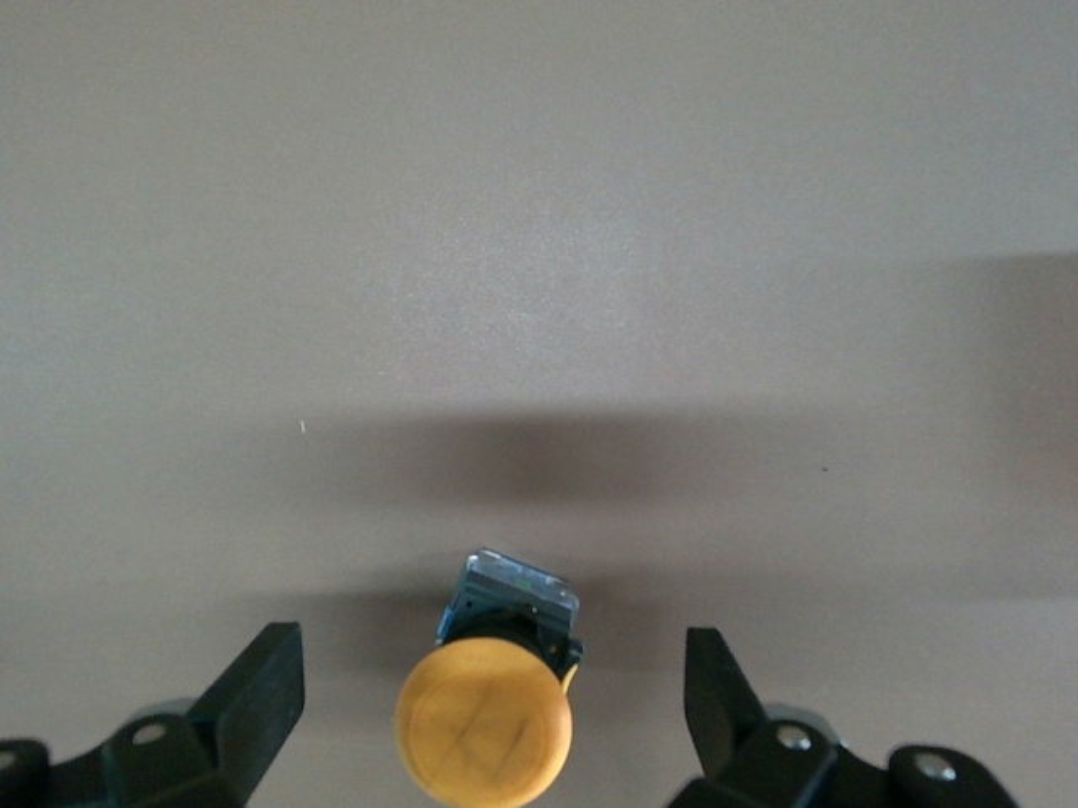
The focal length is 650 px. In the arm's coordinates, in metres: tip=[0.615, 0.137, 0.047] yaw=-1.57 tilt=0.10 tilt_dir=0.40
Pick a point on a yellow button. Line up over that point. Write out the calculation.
Yellow button: pixel (484, 719)
Spot straight below the gripper: (500, 643)
Error right in the picture ≈ -0.001 m
Error up in the picture ≈ -0.006 m
Picture right, in the arm's axes = (cos(yaw), sin(yaw)) = (cos(-1.57), sin(-1.57)) = (0.001, -1.000)
Picture up, in the arm's axes = (-sin(yaw), cos(yaw)) = (1.000, 0.001)
Move = error right × picture right + error up × picture up = -0.001 × (0.001, -1.000) + (-0.006) × (1.000, 0.001) = (-0.006, 0.001) m
New position = tip + move = (0.615, 0.137) + (-0.006, 0.001) = (0.609, 0.138) m
Length of the move = √((-0.006)² + 0.001²) = 0.006 m
Lined up before the move (within 0.02 m)? 0.006 < 0.02, so yes
